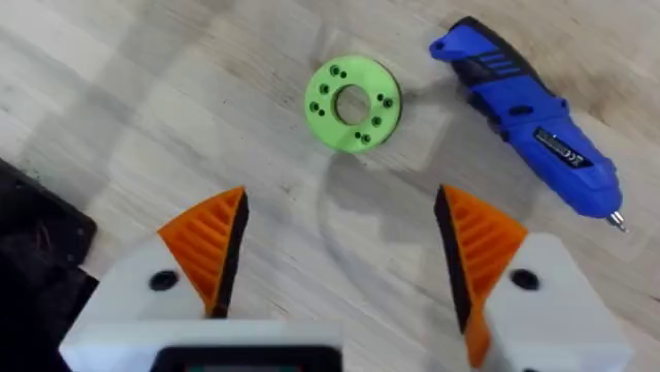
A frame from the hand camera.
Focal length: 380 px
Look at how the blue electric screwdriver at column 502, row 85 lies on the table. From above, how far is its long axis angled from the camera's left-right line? ~45 degrees
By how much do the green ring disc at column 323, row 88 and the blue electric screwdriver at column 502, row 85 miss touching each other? ~38 millimeters
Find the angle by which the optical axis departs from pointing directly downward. ~17 degrees
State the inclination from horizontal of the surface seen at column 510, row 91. ~5 degrees
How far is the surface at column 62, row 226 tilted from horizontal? ~14 degrees
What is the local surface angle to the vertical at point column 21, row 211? ~52 degrees
